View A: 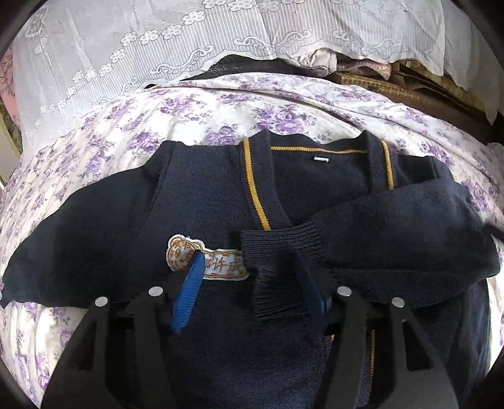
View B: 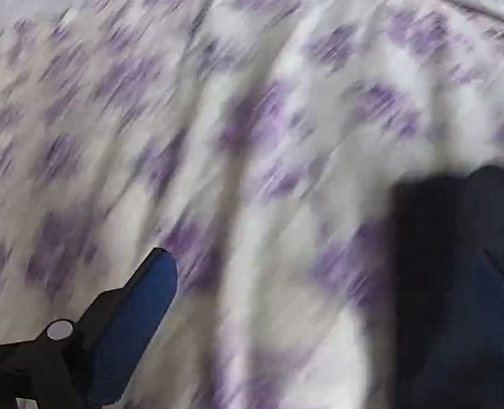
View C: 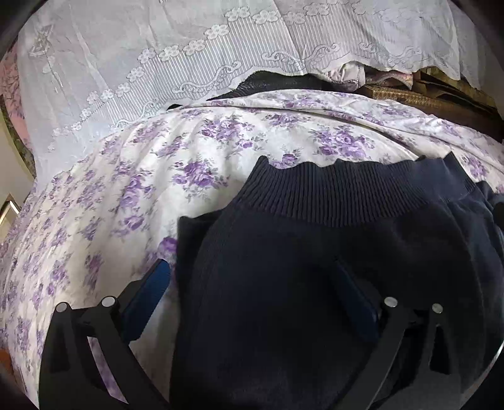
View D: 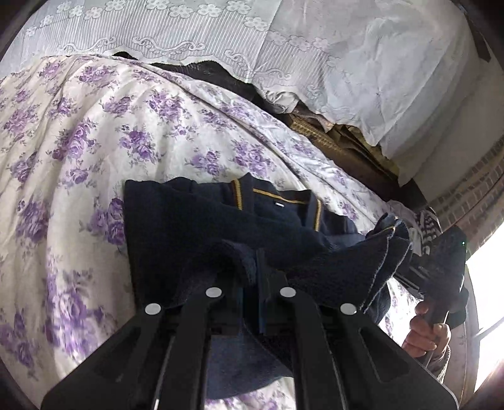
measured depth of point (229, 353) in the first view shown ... 80 millimeters
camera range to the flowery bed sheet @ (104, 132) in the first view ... 247 millimeters
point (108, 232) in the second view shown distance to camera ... 208 millimeters
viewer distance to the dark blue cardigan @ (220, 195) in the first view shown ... 146 millimeters
